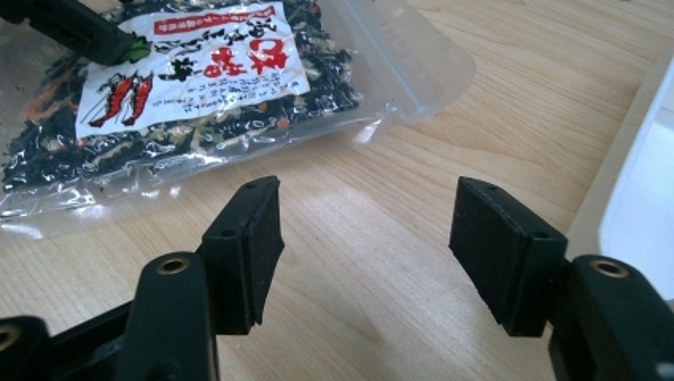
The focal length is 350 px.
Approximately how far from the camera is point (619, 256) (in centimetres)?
16.1

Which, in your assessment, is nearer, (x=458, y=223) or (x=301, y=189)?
(x=458, y=223)

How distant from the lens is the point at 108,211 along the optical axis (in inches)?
6.32

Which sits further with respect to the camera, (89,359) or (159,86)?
(159,86)

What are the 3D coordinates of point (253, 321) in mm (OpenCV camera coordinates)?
(-19, 30, 78)

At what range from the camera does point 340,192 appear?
0.173 m

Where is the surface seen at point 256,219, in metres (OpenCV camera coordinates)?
(-0.018, 0.007, 0.079)

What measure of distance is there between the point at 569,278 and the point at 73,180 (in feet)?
0.645

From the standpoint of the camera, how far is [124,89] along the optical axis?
18.4 centimetres

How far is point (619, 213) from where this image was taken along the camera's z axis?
0.571ft

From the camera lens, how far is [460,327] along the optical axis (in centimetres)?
14.1

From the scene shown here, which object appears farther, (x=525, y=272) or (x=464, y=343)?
(x=464, y=343)

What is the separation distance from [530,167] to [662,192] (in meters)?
0.067

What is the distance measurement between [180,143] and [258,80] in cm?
5.5

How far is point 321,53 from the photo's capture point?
0.670 ft

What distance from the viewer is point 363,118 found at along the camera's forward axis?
202 mm

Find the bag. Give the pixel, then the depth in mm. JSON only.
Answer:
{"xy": [197, 64], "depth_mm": 195}

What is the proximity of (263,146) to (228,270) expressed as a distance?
108 mm
